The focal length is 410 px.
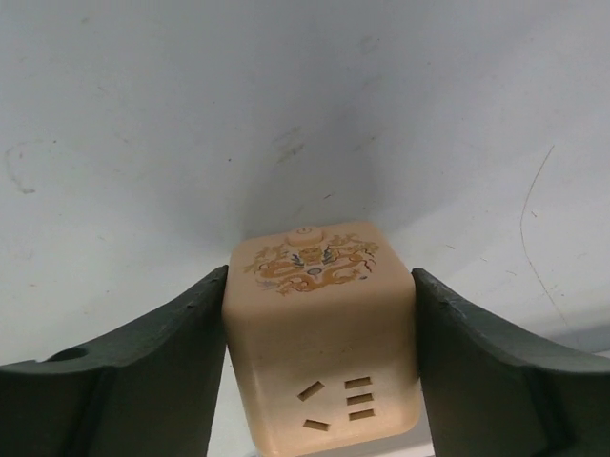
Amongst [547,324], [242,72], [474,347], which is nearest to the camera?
[474,347]

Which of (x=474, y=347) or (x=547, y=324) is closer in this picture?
(x=474, y=347)

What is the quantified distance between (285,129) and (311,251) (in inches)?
1.80

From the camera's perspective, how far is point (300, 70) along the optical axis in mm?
142

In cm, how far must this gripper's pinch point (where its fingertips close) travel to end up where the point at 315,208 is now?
3.0

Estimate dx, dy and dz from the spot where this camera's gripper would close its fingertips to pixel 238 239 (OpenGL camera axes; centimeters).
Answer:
(-3.2, 1.5, -1.4)

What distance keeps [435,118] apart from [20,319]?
0.180 metres

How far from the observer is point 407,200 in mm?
163

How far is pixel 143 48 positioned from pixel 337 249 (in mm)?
91

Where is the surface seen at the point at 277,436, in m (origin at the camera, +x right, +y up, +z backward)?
(-0.008, -0.062, -0.122)

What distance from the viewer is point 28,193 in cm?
14.9

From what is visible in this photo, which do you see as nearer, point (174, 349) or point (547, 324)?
point (174, 349)

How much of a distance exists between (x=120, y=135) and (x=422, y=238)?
0.122 m

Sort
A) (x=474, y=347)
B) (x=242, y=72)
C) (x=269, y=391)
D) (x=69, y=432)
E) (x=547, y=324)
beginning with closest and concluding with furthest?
1. (x=69, y=432)
2. (x=474, y=347)
3. (x=269, y=391)
4. (x=242, y=72)
5. (x=547, y=324)

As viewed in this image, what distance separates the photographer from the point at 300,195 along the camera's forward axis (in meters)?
0.159

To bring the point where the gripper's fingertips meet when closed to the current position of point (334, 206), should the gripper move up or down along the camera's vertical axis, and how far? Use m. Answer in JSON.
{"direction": "up", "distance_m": 0.028}

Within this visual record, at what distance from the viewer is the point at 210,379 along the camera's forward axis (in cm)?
11.7

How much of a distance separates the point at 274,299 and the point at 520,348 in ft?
0.205

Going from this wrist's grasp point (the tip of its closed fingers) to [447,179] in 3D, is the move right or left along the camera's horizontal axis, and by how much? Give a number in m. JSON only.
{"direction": "right", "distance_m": 0.051}

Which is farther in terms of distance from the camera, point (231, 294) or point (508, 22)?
point (508, 22)

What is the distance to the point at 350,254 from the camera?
0.428ft

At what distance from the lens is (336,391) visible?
0.119m

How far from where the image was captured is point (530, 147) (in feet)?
0.524

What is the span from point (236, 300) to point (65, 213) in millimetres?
81

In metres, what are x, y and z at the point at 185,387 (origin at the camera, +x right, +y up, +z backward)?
(-0.028, -0.037, -0.098)

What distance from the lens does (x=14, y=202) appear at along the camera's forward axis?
0.492ft

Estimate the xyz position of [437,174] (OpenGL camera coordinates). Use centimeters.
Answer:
(5.3, 2.1, -16.0)
